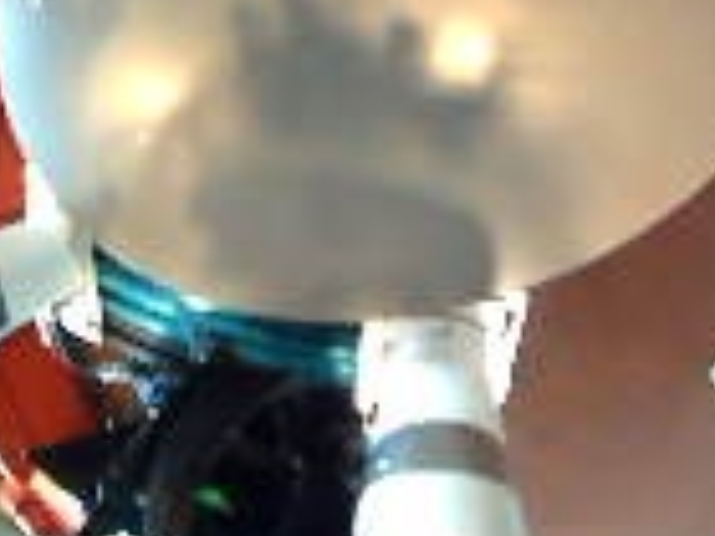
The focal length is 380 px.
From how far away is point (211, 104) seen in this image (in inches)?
9.71

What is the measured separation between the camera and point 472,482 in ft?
0.633

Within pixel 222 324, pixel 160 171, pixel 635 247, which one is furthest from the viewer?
pixel 635 247

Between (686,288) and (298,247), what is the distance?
1237 mm

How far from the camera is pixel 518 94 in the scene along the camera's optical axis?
196 mm

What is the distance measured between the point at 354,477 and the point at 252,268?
0.953 feet

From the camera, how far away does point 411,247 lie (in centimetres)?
24.7

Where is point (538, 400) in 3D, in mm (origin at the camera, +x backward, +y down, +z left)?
(-1171, 465, -555)

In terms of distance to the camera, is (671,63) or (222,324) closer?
(671,63)

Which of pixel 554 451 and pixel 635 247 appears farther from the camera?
pixel 554 451

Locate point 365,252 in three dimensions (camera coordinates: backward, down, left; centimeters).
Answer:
(-25.6, -1.0, -0.5)

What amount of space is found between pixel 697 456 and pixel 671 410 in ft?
1.284

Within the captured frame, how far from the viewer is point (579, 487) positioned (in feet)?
4.278

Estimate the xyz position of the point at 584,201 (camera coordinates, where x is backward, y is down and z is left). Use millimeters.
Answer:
(-209, -37, -140)

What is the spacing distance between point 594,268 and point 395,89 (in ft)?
3.291

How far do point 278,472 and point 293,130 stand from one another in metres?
0.331

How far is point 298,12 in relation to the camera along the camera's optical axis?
21.1 centimetres

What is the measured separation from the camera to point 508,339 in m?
0.336

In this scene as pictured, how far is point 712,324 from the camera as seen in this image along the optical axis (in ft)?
3.095

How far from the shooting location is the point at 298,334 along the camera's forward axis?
0.388 meters

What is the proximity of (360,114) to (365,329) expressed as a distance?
20.4 cm

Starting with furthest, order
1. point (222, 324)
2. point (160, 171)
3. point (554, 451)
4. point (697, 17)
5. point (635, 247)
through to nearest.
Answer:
point (554, 451)
point (635, 247)
point (222, 324)
point (160, 171)
point (697, 17)

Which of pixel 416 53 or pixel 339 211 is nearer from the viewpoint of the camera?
pixel 416 53
